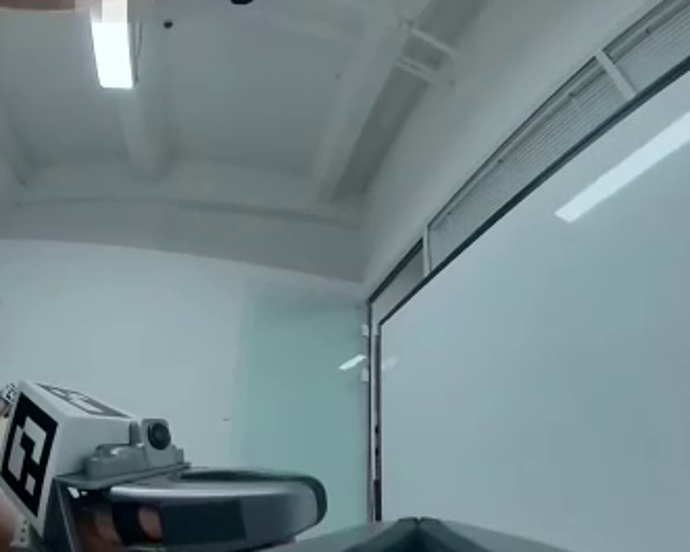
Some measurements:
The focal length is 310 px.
The 3D distance between point (538, 498) and point (422, 269) comes to 151.6 cm.
From the viewpoint of this photo, point (674, 500) is 15.5 cm away.
In camera coordinates, point (501, 178) has a depth of 118.6 cm.
The distance of point (501, 178) from point (355, 317) is about 147.2 cm.
Between point (666, 134) and point (674, 500), the distance is 45.2 cm.
Given point (355, 317) and point (445, 121), the farther one from the lens is point (355, 317).
Point (666, 134) sits 27.9 cm from the camera.
The distance between the lens and point (422, 269) is 179.1 cm.
